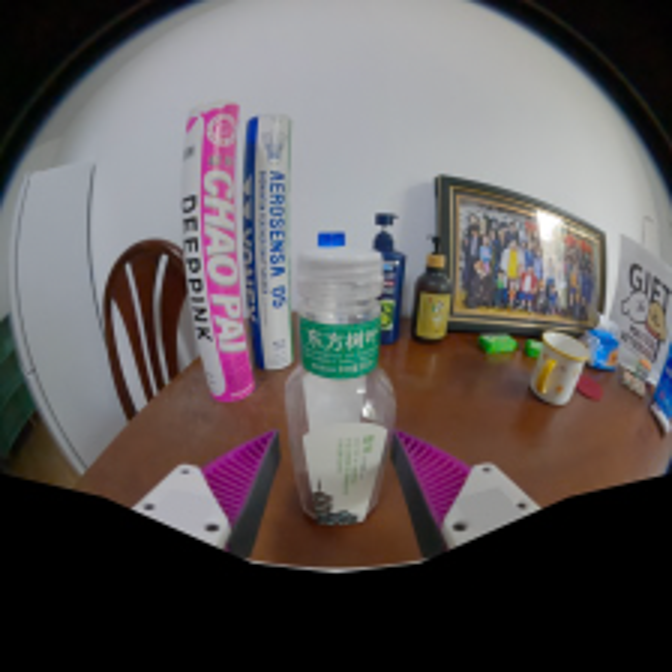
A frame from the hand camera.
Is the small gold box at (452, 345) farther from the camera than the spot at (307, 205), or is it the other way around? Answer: Small gold box not found.
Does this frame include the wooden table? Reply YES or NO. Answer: YES.
